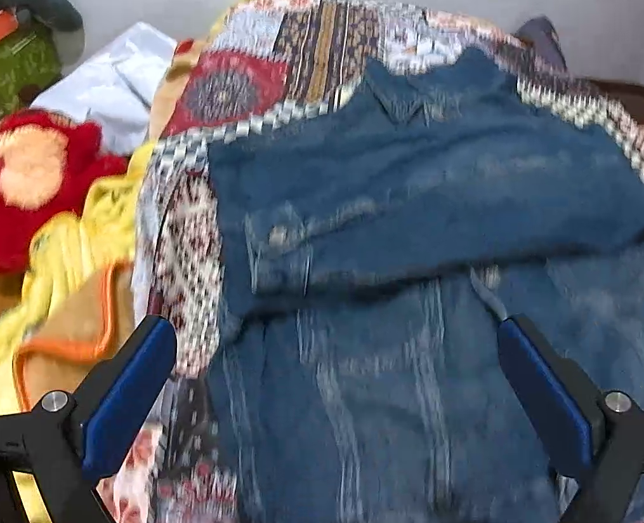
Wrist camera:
What's the camera's distance to the blue denim jacket at (x=424, y=244)? Reply in plain English.
0.323 meters from the camera.
Checking: how far is the patchwork bedspread at (x=285, y=66) from my camera right now? Reply in plain English.
About 0.578 meters.
How far would I have to move to get from the red plush toy at (x=24, y=179) to the patchwork bedspread at (x=285, y=66) in a straight line? Reply in plain English.
It's about 0.443 meters.
